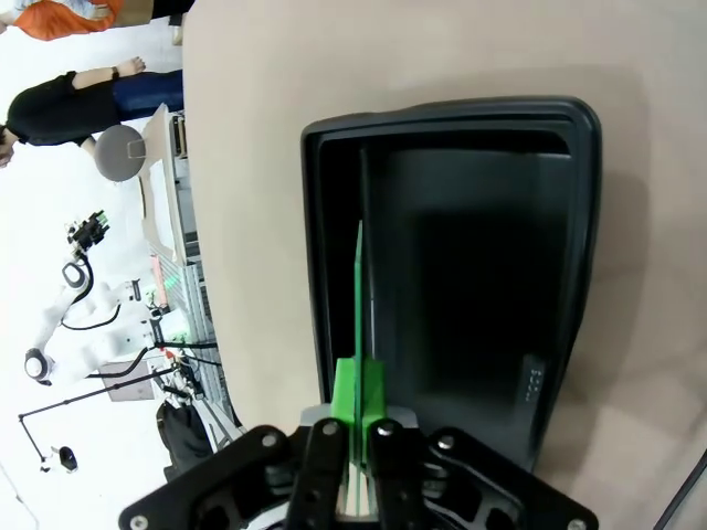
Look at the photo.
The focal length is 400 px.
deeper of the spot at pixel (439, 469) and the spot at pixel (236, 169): the spot at pixel (236, 169)
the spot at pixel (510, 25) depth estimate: 4.5 in
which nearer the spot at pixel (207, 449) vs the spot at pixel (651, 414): the spot at pixel (651, 414)
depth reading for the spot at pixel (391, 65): 6.6 in
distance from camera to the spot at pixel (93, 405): 90.1 in
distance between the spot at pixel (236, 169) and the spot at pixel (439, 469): 12.5 in
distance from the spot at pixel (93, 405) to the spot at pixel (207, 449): 57.7 in
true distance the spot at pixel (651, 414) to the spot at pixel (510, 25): 5.8 in
